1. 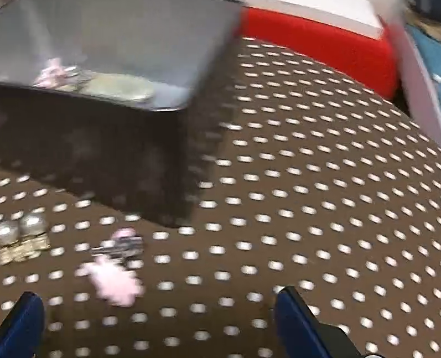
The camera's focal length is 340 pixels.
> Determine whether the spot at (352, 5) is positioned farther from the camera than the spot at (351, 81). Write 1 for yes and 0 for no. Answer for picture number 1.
1
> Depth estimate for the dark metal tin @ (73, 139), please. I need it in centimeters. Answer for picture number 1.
12
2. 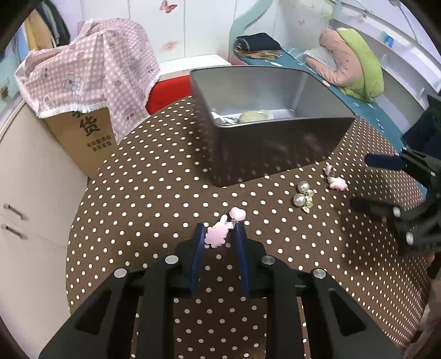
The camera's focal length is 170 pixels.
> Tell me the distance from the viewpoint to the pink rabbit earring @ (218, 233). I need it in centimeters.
13
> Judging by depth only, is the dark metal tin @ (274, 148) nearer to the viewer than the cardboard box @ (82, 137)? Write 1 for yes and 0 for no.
1
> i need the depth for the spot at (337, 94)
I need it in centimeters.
89
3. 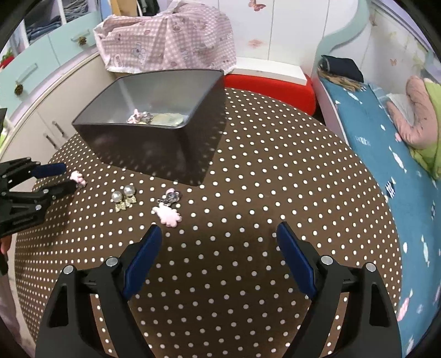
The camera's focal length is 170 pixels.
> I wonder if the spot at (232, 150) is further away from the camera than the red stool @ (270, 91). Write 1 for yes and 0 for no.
0
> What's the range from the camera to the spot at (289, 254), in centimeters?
9
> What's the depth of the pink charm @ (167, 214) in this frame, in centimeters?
14
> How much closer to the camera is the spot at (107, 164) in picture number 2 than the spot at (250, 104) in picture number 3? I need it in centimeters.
5
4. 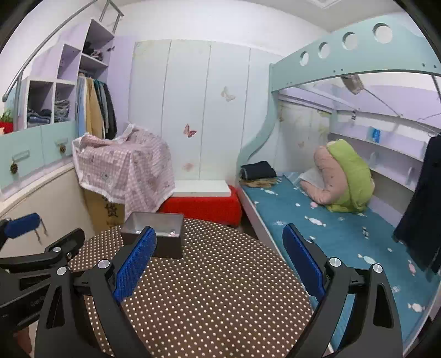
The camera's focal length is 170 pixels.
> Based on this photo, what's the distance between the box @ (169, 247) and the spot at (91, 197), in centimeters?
98
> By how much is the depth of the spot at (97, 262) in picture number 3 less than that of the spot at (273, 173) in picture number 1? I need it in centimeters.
6
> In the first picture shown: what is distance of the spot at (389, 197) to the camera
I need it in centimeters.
18
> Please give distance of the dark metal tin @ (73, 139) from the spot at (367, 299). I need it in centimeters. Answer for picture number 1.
14
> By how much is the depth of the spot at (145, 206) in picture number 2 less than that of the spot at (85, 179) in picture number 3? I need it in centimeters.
3
